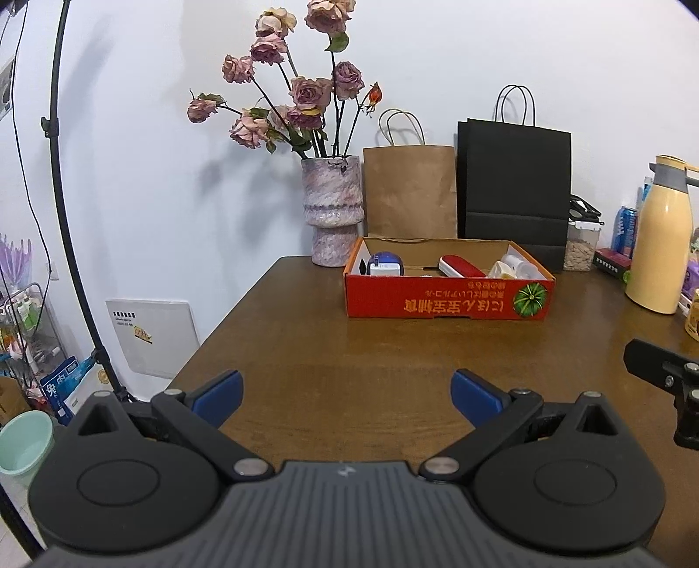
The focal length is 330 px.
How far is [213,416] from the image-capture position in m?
0.106

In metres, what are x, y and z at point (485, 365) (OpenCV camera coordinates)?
(0.170, 0.091, 0.371)

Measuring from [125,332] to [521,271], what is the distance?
1.277 metres

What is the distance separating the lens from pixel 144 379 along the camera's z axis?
1.125m

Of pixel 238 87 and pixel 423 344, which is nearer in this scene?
pixel 423 344

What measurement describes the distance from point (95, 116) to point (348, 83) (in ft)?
2.955

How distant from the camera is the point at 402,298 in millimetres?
473

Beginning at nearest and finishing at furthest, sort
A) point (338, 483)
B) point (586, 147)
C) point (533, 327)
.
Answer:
point (338, 483) < point (533, 327) < point (586, 147)

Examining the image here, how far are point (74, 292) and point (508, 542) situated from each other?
5.015 feet

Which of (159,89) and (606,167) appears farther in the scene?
(159,89)

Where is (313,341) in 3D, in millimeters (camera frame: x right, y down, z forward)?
(-48, 69, 444)

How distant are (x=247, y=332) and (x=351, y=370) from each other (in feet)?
0.602

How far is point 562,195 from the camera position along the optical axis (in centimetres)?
57.8

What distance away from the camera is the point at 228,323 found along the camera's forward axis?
50.1cm

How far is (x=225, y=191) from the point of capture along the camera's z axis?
0.792 meters

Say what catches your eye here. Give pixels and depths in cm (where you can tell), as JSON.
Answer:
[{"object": "white plug", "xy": [384, 268]}, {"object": "brown bench", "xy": [305, 349], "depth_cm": 42.6}, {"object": "red case", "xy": [460, 266], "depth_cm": 59.7}]

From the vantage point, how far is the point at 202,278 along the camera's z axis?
906 millimetres

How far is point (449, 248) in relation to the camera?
65.5 centimetres
